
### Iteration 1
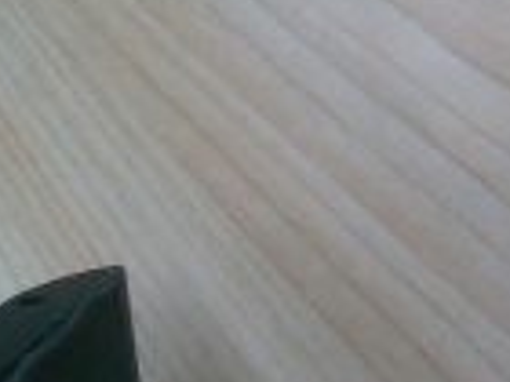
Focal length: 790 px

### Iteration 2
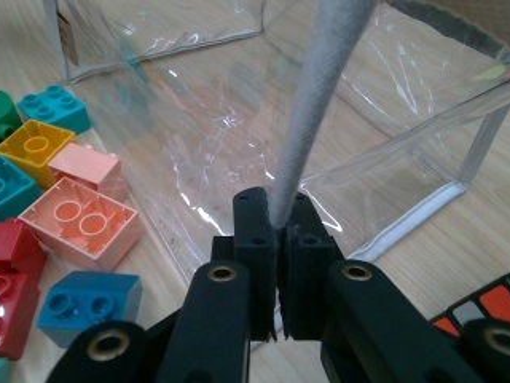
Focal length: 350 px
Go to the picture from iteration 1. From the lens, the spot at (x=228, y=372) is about 4.0 in away.

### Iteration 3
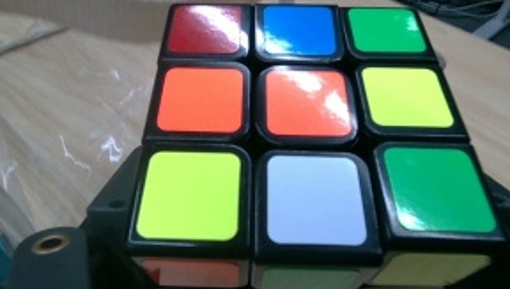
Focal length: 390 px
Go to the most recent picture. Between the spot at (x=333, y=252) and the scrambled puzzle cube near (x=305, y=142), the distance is 0.8 in.
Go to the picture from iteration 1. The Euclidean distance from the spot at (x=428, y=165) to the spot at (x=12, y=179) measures 2.4 in.
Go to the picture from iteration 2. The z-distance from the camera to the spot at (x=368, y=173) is 9.7 in.
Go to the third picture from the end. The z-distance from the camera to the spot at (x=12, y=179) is 4.9 in.
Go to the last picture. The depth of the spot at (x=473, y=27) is 65.0 in.
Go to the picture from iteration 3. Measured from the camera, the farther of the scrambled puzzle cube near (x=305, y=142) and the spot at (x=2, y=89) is the spot at (x=2, y=89).
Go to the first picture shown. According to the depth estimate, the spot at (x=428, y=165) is 4.4 in from the camera.
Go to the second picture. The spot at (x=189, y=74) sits 11.6 in from the camera.
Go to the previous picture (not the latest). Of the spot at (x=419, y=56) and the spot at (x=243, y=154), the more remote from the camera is the spot at (x=419, y=56).
